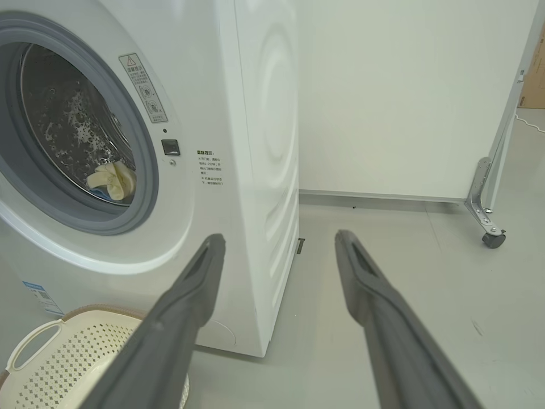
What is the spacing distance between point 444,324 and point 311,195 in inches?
26.76

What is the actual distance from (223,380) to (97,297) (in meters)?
0.313

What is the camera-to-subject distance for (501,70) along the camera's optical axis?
756mm

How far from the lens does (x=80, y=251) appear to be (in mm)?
551

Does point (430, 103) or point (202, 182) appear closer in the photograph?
point (202, 182)

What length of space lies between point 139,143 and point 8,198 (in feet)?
1.154

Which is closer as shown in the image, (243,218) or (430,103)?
(243,218)

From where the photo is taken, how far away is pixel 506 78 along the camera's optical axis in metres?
0.764

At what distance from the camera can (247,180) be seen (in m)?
0.384

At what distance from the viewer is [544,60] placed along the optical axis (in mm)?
1950

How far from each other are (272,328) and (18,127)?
0.617 metres

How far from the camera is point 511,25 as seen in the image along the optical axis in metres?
0.700

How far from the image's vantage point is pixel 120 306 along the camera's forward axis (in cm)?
59.0

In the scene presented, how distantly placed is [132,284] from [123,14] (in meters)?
0.439

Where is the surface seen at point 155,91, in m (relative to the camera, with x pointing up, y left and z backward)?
(0.134, 0.139, -0.336)

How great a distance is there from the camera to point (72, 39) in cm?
32.8

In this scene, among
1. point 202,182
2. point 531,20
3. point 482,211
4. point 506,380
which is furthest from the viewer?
point 482,211

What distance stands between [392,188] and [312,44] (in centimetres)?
54.5

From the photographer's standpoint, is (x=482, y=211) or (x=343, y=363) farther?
(x=482, y=211)

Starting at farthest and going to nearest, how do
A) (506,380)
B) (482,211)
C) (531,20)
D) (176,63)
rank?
(482,211)
(531,20)
(506,380)
(176,63)

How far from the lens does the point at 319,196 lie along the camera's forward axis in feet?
3.852

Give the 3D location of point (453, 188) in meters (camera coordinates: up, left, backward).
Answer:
(0.054, -0.632, -0.956)

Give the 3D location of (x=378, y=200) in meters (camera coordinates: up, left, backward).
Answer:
(0.016, -0.429, -1.124)
